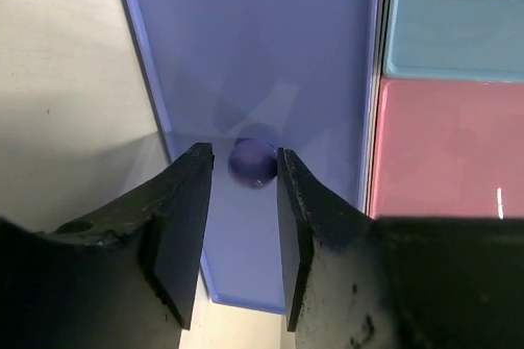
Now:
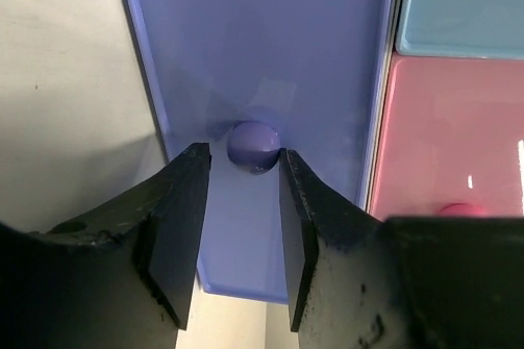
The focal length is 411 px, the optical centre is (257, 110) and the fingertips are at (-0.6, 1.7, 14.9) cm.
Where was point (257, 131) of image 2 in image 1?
[258, 148]
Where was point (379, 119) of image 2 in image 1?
[372, 132]
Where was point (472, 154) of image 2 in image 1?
[473, 170]
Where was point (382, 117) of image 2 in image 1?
[375, 132]
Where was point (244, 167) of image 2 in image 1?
[245, 182]
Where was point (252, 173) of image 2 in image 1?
[253, 188]
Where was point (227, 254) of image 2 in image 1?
[233, 267]
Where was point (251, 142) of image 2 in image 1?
[252, 157]
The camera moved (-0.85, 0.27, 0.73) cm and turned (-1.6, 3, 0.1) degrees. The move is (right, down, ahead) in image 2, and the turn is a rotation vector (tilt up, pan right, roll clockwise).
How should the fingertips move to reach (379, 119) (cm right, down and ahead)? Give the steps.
Match in image 1: (372, 132)
Lens distortion: small
Without the rotation = (372, 132) rotated by (1.6, -3, -0.1) degrees = (349, 120)
Shift in x = 349 − 379 = -30 px
Pixels from centre = 349 − 257 = 92 px
Depth = (focal length × move right − pixels from centre × move ahead) ÷ shift = (411 × (-0.85) − 92 × 0.73) ÷ (-30) = (-349.35 − 67.16) ÷ (-30) = -416.51 ÷ (-30) = 13.9 cm
Right of the camera = (x − centre x) × depth ÷ focal length = (379 − 257) × 13.9 ÷ 411 = 4.1 cm
Down from the camera = (y − centre y) × depth ÷ focal length = (119 − 110) × 13.9 ÷ 411 = 0.3 cm
Offset = (right, down, depth) − fingertips = (4.1, 0.3, 13.9) − (-0.6, 1.7, 14.9) = (4.7, -1.4, -1.0) cm
Between the fingers? maybe
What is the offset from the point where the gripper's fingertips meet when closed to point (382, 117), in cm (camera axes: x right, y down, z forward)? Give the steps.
Match in image 1: (375, 132)
Lens distortion: small
Without the rotation = (375, 132) rotated by (1.6, -3, -0.1) degrees = (352, 120)
Shift in x = 352 − 382 = -30 px
Pixels from centre = 352 − 257 = 95 px
Depth = (focal length × move right − pixels from centre × move ahead) ÷ shift = (411 × (-0.85) − 95 × 0.73) ÷ (-30) = (-349.35 − 69.35) ÷ (-30) = -418.7 ÷ (-30) = 14.0 cm
Right of the camera = (x − centre x) × depth ÷ focal length = (382 − 257) × 14.0 ÷ 411 = 4.3 cm
Down from the camera = (y − centre y) × depth ÷ focal length = (117 − 110) × 14.0 ÷ 411 = 0.2 cm
Offset = (right, down, depth) − fingertips = (4.3, 0.2, 14.0) − (-0.6, 1.7, 14.9) = (4.9, -1.5, -0.9) cm
Between the fingers? maybe
